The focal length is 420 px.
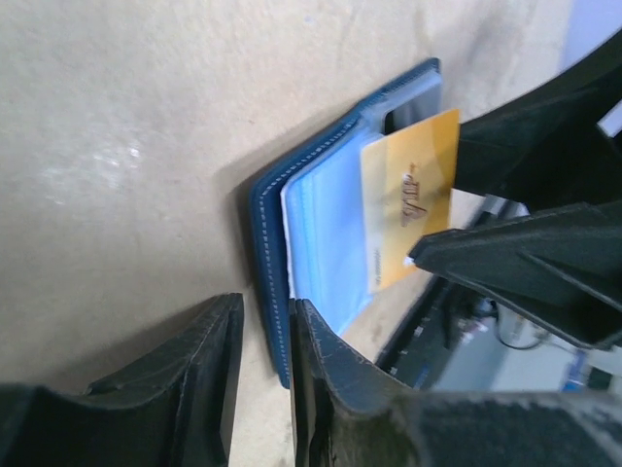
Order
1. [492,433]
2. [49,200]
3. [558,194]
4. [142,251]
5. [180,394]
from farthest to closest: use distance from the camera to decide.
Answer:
[558,194], [142,251], [49,200], [180,394], [492,433]

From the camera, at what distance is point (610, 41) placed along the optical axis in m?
0.19

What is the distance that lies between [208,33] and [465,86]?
220 millimetres

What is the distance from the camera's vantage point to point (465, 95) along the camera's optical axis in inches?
11.39

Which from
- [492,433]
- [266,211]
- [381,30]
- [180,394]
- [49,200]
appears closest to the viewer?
[492,433]

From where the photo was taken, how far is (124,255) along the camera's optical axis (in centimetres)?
11.0

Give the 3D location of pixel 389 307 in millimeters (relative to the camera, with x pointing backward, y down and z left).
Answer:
(-288, 51, -53)

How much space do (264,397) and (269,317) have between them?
49 mm

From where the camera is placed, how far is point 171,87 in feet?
0.35

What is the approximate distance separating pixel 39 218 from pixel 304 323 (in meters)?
0.07

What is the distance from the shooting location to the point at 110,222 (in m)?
0.10

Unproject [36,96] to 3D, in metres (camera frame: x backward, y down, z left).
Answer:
(-0.083, -0.028, 0.057)

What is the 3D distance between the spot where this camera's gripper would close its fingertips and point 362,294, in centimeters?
7.2

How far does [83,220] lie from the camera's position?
9.8 cm

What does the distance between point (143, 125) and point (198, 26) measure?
3.1 centimetres

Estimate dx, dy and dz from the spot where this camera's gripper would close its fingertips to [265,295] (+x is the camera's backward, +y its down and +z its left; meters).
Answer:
(-0.010, -0.002, 0.000)

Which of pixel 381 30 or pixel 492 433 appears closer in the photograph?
pixel 492 433

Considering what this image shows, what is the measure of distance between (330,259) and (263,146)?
0.06 meters

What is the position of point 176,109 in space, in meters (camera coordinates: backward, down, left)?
(-0.111, -0.034, 0.037)

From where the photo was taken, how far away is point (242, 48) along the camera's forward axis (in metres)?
0.12

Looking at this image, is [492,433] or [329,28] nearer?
[492,433]

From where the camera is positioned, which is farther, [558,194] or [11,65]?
[558,194]

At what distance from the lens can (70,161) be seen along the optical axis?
0.09 metres

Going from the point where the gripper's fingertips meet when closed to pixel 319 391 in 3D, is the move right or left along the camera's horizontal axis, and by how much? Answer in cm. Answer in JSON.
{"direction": "right", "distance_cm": 1.8}

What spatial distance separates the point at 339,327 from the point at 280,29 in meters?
0.13

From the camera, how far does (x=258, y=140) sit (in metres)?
0.14

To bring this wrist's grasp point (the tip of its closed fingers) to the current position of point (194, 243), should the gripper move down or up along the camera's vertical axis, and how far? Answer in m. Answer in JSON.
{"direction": "up", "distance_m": 0.022}
